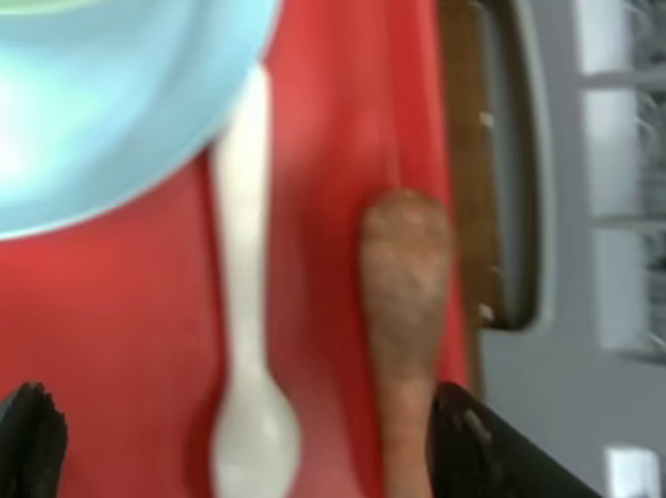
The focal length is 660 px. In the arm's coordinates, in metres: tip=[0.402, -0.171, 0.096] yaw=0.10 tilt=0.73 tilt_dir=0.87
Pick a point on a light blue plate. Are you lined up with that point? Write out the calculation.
Light blue plate: at (3, 164)
Spot straight below the gripper: (41, 313)
Error right in the image ≈ -0.013 m
Error up in the image ≈ 0.041 m
Image right, in the arm's axes = (cos(yaw), sin(yaw)) = (cos(0.10), sin(0.10)) = (0.995, 0.100)
Image up, in the arm's axes = (-sin(yaw), cos(yaw)) = (-0.100, 0.995)
Move = error right × image right + error up × image up = -0.013 × (0.995, 0.100) + 0.041 × (-0.100, 0.995) = (-0.017, 0.039) m
Goal = tip + move = (0.402, -0.171) + (-0.017, 0.039) = (0.385, -0.132) m
Length of the move = √((-0.017)² + 0.039²) = 0.043 m
Lined up (within 0.02 m)? 0.043 ≥ 0.02, so no
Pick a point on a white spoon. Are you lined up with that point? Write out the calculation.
White spoon: at (250, 322)
Spot straight below the gripper: (41, 313)
Error right in the image ≈ 0.067 m
Error up in the image ≈ -0.008 m
Image right, in the arm's axes = (cos(yaw), sin(yaw)) = (cos(0.10), sin(0.10)) = (0.995, 0.100)
Image up, in the arm's axes = (-sin(yaw), cos(yaw)) = (-0.100, 0.995)
Move = error right × image right + error up × image up = 0.067 × (0.995, 0.100) + (-0.008) × (-0.100, 0.995) = (0.067, -0.001) m
Goal = tip + move = (0.402, -0.171) + (0.067, -0.001) = (0.469, -0.172) m
Length of the move = √(0.067² + (-0.001)²) = 0.067 m
Lined up (within 0.02 m)? 0.067 ≥ 0.02, so no
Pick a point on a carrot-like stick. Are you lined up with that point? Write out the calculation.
Carrot-like stick: at (409, 322)
Spot straight below the gripper: (41, 313)
Error right in the image ≈ 0.119 m
Error up in the image ≈ -0.009 m
Image right, in the arm's axes = (cos(yaw), sin(yaw)) = (cos(0.10), sin(0.10)) = (0.995, 0.100)
Image up, in the arm's axes = (-sin(yaw), cos(yaw)) = (-0.100, 0.995)
Move = error right × image right + error up × image up = 0.119 × (0.995, 0.100) + (-0.009) × (-0.100, 0.995) = (0.119, 0.003) m
Goal = tip + move = (0.402, -0.171) + (0.119, 0.003) = (0.521, -0.168) m
Length of the move = √(0.119² + 0.003²) = 0.119 m
Lined up (within 0.02 m)? 0.119 ≥ 0.02, so no
